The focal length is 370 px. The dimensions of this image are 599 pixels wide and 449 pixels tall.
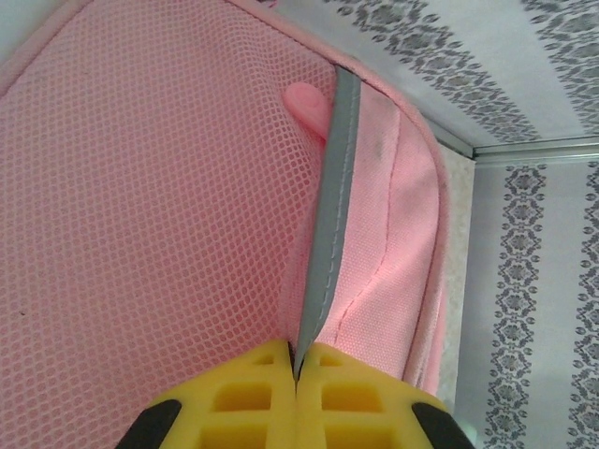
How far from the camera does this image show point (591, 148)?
64.3 centimetres

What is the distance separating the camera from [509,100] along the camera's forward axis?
52.0cm

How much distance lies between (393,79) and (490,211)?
1.418 ft

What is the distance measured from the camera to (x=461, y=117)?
0.60 meters

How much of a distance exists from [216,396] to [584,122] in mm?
724

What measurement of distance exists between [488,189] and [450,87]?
1.177 ft

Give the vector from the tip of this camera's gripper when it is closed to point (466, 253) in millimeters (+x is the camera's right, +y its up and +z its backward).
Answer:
(335, -17, -617)

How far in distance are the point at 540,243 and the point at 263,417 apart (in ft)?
2.62

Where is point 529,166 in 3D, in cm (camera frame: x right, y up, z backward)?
(46.6, 12.0, -72.0)

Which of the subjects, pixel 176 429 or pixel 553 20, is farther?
pixel 553 20

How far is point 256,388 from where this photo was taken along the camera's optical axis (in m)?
0.07

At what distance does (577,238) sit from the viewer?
660 mm

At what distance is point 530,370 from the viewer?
695 millimetres

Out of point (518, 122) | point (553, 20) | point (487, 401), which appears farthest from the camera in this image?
point (487, 401)

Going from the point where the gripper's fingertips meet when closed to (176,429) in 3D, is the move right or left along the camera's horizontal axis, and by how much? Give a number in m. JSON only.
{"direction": "left", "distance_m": 0.019}

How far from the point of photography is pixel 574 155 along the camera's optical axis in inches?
26.15

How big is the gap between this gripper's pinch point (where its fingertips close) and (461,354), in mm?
812

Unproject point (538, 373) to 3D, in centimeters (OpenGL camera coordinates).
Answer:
(46.2, -27.5, -68.6)

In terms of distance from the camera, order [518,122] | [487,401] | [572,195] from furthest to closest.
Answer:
[487,401], [572,195], [518,122]

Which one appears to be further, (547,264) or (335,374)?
(547,264)

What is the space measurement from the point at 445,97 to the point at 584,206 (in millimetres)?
363

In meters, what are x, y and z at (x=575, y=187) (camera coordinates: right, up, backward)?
(0.517, 0.073, -0.667)

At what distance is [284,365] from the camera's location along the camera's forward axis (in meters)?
0.08

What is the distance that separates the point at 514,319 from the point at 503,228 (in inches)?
7.13

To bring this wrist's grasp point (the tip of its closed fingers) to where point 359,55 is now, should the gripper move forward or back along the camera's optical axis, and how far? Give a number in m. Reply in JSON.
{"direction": "forward", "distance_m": 0.332}

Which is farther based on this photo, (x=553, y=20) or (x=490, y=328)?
(x=490, y=328)

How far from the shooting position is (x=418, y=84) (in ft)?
1.61
